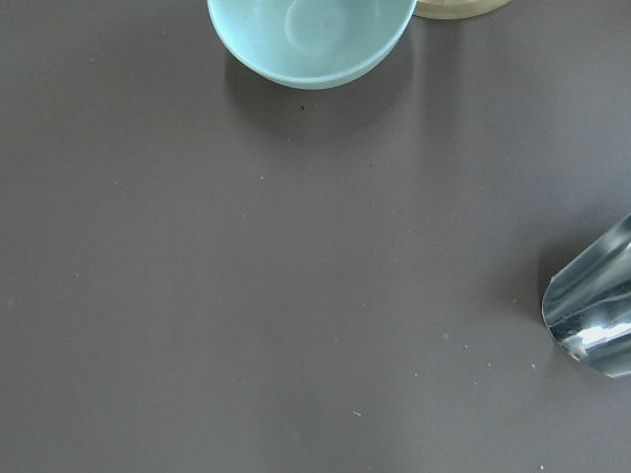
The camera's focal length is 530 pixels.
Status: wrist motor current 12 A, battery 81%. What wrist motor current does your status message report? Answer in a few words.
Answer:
12 A
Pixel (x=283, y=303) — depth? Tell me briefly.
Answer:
Roughly 0.367 m from the viewpoint.
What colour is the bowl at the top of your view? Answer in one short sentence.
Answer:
The bowl is pale mint green.
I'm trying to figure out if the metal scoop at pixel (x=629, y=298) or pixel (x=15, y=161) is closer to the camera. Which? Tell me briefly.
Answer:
The metal scoop at pixel (x=629, y=298), I think.
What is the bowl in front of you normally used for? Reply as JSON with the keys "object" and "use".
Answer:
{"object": "bowl", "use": "holding food"}
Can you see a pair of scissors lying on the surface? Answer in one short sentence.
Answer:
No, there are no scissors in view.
